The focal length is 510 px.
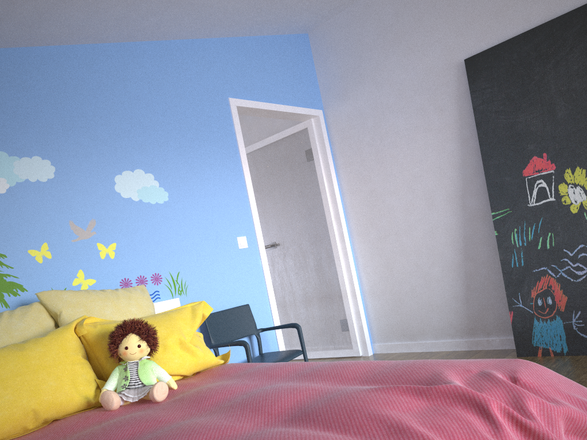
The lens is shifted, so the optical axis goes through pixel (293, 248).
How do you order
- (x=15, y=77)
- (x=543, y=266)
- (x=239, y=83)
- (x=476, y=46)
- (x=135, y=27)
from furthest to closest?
1. (x=239, y=83)
2. (x=476, y=46)
3. (x=543, y=266)
4. (x=135, y=27)
5. (x=15, y=77)

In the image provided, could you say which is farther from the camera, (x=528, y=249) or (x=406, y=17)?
(x=406, y=17)

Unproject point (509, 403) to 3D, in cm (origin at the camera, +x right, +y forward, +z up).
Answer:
(53, 126, -38)

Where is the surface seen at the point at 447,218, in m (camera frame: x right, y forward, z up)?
(1.13, 3.72, 0.22)

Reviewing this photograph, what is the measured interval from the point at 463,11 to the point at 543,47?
649mm

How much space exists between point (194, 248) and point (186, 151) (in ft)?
2.09

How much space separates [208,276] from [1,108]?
1.45m

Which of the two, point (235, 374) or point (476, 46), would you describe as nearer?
point (235, 374)

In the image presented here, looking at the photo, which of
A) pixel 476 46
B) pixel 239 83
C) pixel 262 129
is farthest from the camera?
pixel 262 129

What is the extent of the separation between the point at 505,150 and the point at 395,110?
960mm

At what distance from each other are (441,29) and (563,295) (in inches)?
78.7

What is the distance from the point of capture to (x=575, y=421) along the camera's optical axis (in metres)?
1.27

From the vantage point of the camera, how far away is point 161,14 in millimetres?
2893

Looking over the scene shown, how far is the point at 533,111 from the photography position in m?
3.16

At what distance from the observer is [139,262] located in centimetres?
292

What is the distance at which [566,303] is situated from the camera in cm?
305

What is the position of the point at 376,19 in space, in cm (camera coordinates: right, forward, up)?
(64, 395, 178)

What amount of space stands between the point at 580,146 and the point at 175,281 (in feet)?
8.31

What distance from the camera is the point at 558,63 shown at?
3061 millimetres

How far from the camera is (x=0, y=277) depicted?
2396 millimetres

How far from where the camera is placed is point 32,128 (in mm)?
2621

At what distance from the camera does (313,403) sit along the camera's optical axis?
1.40m

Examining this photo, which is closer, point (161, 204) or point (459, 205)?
point (161, 204)
